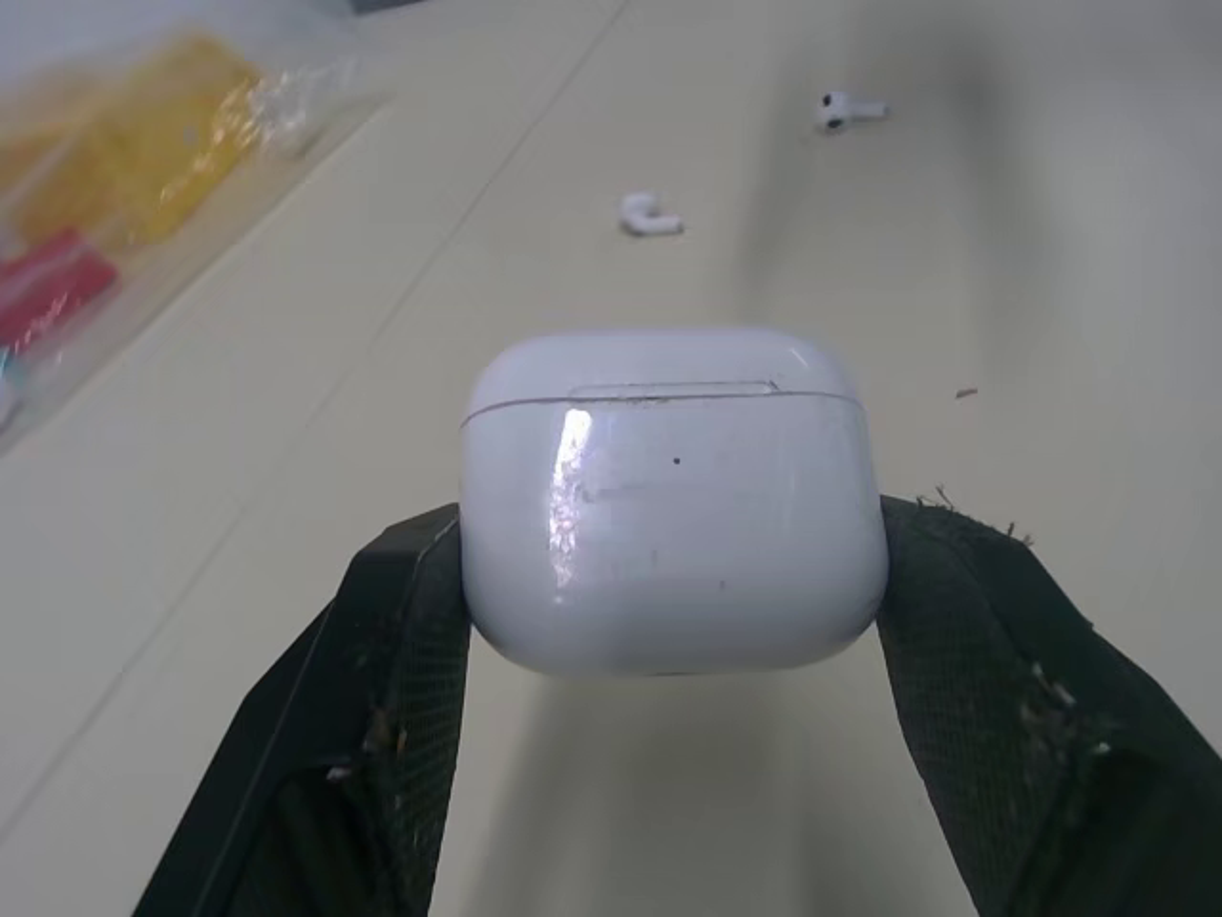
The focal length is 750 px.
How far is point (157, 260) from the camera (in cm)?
44.0
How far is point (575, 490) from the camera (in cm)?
8.3
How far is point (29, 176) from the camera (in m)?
0.39
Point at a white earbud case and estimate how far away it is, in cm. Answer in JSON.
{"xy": [673, 514], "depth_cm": 8.2}
